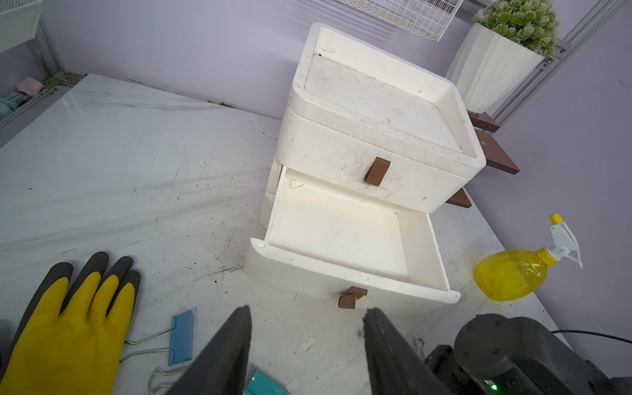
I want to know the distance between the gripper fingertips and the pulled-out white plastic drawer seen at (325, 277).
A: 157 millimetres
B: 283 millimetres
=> A
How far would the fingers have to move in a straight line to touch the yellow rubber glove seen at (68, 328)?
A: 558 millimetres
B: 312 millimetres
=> B
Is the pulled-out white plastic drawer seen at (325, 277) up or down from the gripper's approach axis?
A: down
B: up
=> A
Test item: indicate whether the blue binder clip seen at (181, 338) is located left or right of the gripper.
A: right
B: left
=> B
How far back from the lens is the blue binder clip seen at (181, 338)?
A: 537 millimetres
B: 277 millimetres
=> B
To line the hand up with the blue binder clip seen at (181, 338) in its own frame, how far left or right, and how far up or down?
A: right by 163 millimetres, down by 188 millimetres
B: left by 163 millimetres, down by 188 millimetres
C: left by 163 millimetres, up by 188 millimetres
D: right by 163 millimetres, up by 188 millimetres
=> B
